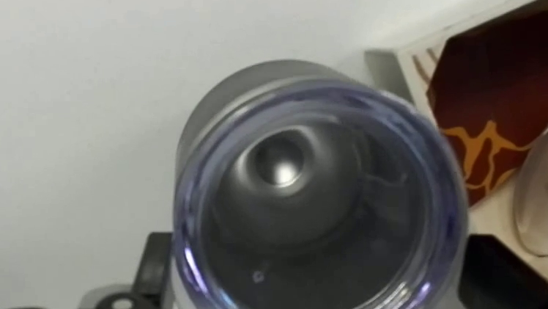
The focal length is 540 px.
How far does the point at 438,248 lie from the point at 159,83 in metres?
0.150

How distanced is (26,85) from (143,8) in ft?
0.226

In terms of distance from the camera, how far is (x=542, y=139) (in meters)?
0.249

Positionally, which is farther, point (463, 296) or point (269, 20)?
point (269, 20)

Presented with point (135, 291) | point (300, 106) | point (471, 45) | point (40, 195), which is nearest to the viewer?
point (135, 291)

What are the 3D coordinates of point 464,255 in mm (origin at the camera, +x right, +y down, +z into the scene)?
(56, 30, 164)

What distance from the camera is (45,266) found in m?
0.273

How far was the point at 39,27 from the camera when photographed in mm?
248

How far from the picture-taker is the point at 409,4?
251 mm

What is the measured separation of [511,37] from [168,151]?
16.0 centimetres

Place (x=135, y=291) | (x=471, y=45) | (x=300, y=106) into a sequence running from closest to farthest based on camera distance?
(x=135, y=291)
(x=300, y=106)
(x=471, y=45)

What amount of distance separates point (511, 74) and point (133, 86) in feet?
0.553

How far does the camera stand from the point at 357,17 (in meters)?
0.251

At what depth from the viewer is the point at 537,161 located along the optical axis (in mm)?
251

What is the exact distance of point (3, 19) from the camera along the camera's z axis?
0.247 metres

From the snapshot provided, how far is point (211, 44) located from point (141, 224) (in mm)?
97

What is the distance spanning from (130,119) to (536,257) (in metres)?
0.203

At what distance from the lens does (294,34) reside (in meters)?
0.252

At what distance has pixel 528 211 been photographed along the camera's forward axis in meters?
0.259

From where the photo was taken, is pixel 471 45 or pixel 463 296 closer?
pixel 463 296

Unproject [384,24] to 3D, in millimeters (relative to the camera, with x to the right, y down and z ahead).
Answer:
(49, -58, 252)

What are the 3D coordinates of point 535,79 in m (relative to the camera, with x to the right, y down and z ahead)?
(0.111, -0.032, 0.249)
